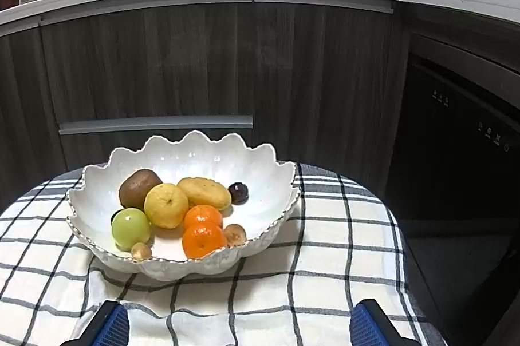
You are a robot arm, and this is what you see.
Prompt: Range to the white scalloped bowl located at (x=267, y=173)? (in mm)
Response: 482 mm

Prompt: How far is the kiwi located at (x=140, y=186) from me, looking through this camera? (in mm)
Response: 447 mm

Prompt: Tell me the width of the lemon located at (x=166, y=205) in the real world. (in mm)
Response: 52 mm

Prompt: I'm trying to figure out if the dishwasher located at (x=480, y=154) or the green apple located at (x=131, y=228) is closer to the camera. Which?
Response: the green apple

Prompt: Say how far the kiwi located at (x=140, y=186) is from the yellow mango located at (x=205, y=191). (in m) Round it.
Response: 0.09 m

